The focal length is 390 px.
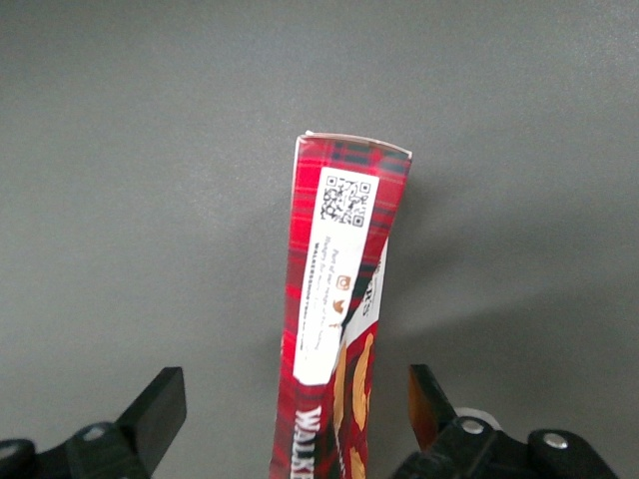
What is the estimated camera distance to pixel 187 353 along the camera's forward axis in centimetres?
25.6

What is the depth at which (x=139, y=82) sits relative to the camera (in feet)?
0.79

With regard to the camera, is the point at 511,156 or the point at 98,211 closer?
the point at 511,156

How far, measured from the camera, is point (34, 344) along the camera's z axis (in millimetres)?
268

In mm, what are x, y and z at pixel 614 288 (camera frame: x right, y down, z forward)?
(167, 25, 220)

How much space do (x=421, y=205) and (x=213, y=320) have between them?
0.15m

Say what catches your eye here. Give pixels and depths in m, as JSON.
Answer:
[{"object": "red cookie box", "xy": [339, 319], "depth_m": 0.130}]

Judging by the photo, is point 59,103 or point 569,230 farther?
point 59,103

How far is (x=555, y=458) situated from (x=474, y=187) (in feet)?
0.53

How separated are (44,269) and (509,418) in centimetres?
31.7

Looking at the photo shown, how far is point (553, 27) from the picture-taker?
8.27 inches

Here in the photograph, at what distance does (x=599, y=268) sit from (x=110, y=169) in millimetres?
303

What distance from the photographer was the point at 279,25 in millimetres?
227

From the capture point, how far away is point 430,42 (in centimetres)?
21.8

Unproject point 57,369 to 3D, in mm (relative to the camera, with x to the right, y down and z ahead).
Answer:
(-185, 87, 268)

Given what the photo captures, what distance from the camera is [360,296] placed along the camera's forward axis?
13.6 centimetres

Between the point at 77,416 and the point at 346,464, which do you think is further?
the point at 77,416

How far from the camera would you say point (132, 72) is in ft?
0.79
